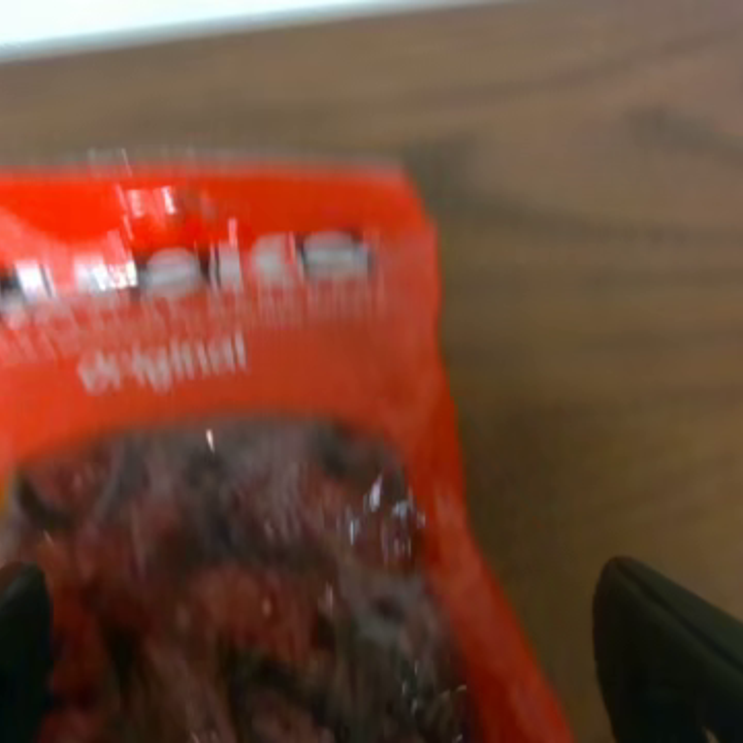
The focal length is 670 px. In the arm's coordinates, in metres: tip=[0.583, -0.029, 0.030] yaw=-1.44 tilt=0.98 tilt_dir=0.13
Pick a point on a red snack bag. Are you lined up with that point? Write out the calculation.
Red snack bag: at (215, 455)
Spot straight below the gripper: (310, 623)
Gap right in the image ≈ -0.017 m
Gap up in the image ≈ 0.027 m
Image right, in the arm's axes = (cos(yaw), sin(yaw)) = (cos(-1.44), sin(-1.44)) = (0.130, -0.991)
Image up, in the arm's axes = (-sin(yaw), cos(yaw)) = (0.991, 0.130)
Move = gap right · image right + gap up · image up = -0.017 · (0.130, -0.991) + 0.027 · (0.991, 0.130) = (0.025, 0.020) m
New position = tip + move = (0.583, -0.029) + (0.025, 0.020) = (0.608, -0.009) m
Length of the move = √(0.025² + 0.020²) = 0.032 m
Lined up (within 0.02 m)? 0.032 ≥ 0.02, so no
